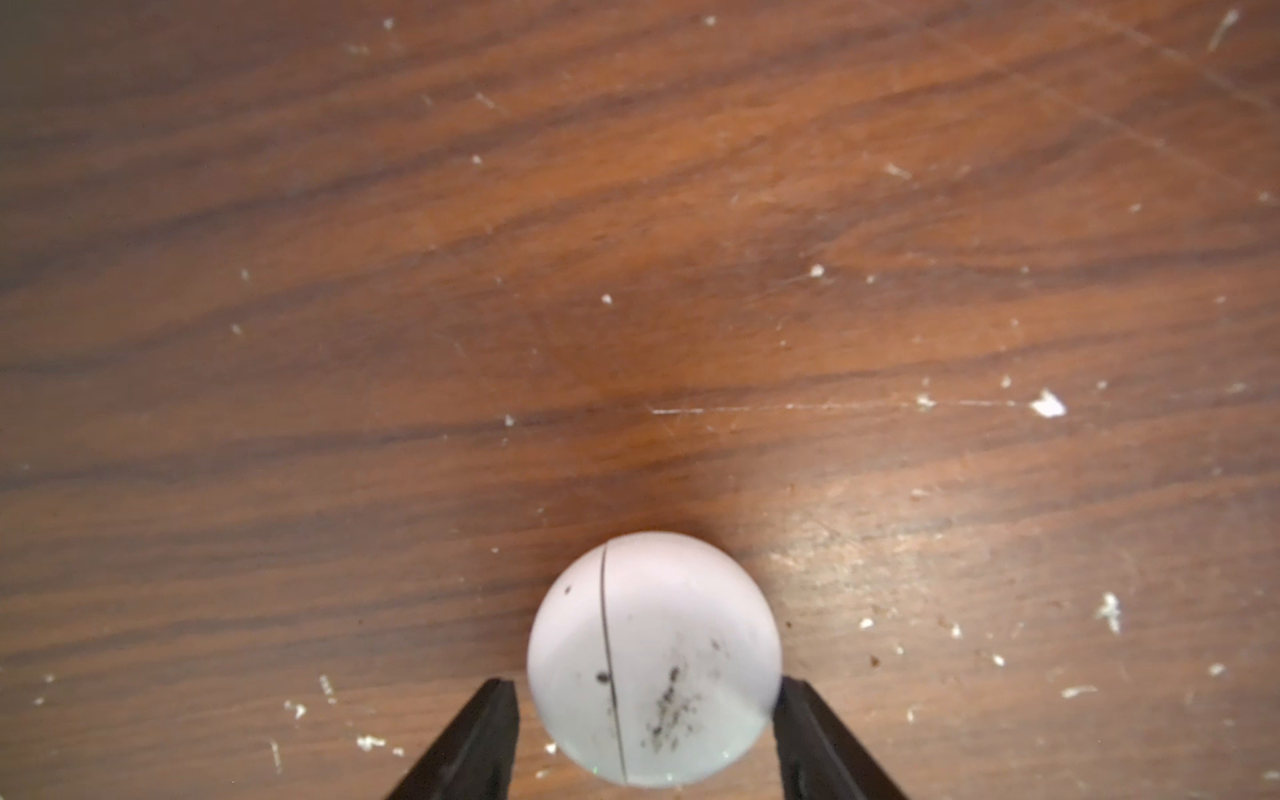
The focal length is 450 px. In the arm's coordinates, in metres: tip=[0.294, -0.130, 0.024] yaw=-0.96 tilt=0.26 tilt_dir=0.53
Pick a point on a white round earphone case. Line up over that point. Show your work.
White round earphone case: at (655, 659)
Going straight down, the gripper lands at: (640, 683)
Gap right in the image ≈ 0.003 m
Gap up in the image ≈ 0.016 m
Image right, in the arm's axes = (cos(yaw), sin(yaw)) = (cos(-0.96), sin(-0.96)) = (0.574, -0.819)
Image up, in the arm's axes = (-sin(yaw), cos(yaw)) = (0.819, 0.574)
Move = gap right * image right + gap up * image up = 0.003 * (0.574, -0.819) + 0.016 * (0.819, 0.574) = (0.015, 0.007) m
New position = tip + move = (0.294, -0.130) + (0.015, 0.007) = (0.309, -0.123) m
Distance to move = sqrt(0.015^2 + 0.007^2) = 0.017 m
Lined up to begin with (within 0.02 m)? 0.017 < 0.02, so yes
